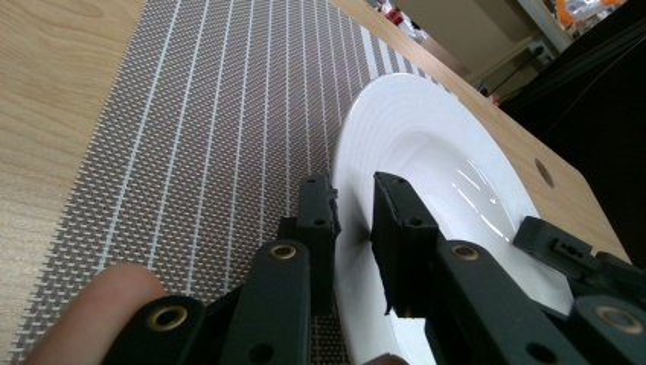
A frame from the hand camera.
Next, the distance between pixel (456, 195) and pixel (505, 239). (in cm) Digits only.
4.5
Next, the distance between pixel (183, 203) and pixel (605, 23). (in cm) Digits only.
171.6
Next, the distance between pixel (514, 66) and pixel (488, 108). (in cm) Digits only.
170.5
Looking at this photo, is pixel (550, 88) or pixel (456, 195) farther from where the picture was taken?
pixel (550, 88)
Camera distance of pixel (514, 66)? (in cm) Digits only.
181.4
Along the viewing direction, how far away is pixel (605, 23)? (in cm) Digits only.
125.5
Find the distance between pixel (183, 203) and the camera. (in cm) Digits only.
11.9
